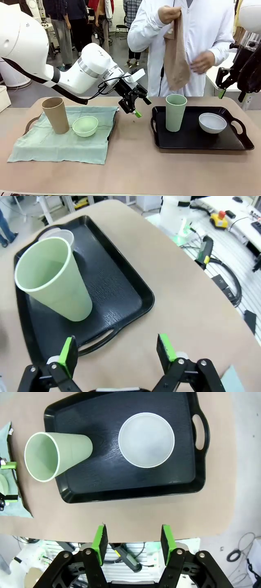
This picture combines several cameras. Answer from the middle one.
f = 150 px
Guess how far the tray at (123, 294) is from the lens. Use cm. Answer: approximately 32.0 centimetres
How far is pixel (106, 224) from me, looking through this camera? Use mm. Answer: approximately 438 millimetres
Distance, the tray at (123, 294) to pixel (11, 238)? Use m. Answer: approximately 2.476 metres
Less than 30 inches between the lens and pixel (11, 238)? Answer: no
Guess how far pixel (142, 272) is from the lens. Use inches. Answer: approximately 13.7 inches
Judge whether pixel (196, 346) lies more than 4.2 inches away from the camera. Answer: yes
